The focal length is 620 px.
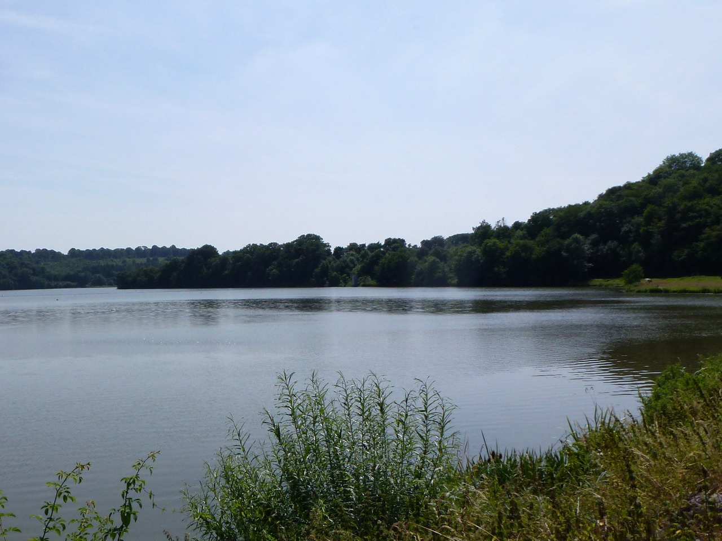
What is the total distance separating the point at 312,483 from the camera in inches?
250

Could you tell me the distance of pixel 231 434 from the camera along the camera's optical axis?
1086cm

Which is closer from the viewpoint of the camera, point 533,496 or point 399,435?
point 533,496

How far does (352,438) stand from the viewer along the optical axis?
265 inches

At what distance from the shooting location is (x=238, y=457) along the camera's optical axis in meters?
8.82

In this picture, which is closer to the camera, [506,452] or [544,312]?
[506,452]

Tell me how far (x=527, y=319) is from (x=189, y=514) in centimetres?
3050

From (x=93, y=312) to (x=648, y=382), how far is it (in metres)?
51.1

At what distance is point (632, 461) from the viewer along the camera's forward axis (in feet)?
16.7

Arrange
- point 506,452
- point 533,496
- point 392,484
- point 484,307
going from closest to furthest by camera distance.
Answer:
point 533,496 → point 392,484 → point 506,452 → point 484,307

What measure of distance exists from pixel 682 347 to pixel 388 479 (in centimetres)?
1754

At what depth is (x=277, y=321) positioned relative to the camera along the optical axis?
39.9 metres

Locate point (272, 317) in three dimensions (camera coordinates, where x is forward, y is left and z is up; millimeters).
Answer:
(43938, 6287, -3334)

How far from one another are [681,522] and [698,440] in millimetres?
1370

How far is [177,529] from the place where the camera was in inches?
281

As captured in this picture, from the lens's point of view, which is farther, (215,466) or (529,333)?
(529,333)

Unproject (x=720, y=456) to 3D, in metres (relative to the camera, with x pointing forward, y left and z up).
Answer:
(4.48, -2.61, -1.35)

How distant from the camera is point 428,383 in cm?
1555

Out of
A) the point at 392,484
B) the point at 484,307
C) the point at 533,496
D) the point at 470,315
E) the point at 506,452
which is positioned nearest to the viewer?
the point at 533,496

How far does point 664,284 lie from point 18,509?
7486 cm

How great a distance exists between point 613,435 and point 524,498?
1817mm

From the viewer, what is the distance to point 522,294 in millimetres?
72562

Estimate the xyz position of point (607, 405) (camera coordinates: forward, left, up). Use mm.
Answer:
(12180, -4861, -2662)
